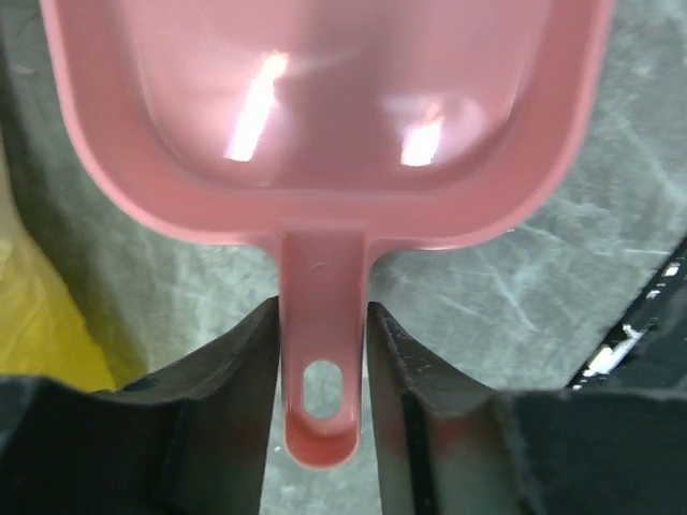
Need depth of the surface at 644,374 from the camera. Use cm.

It's 19.0 centimeters away.

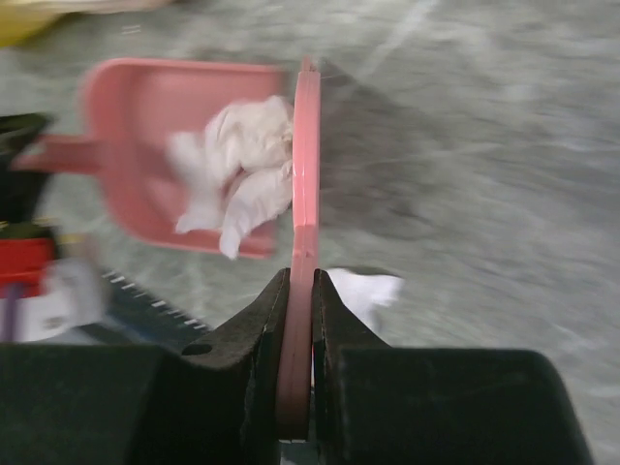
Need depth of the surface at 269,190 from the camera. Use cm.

It's 23.7 centimeters away.

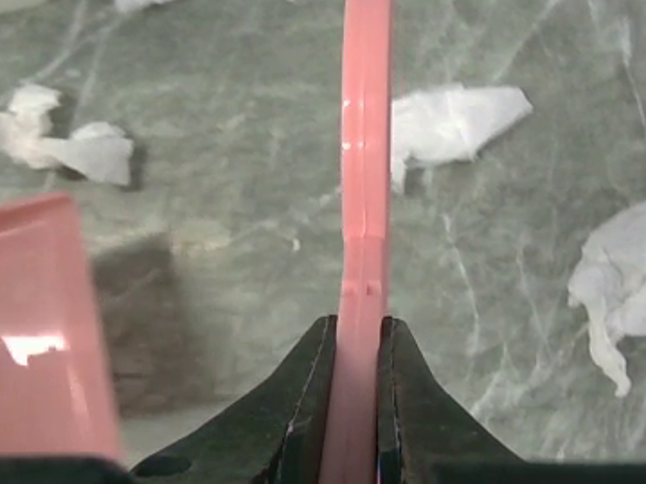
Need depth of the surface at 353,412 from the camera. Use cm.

It's 11.1 centimeters away.

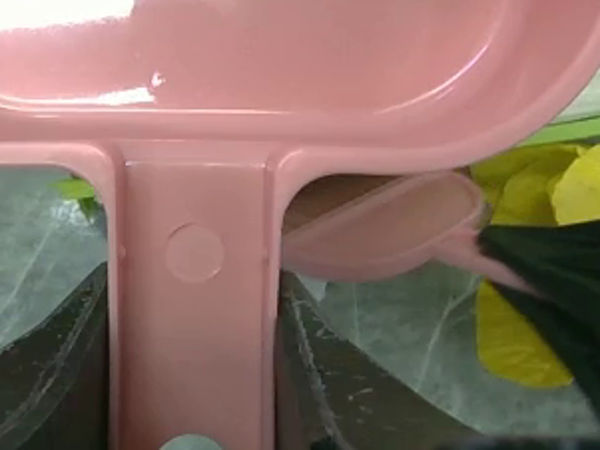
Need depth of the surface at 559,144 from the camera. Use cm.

It's 45.8 centimeters away.

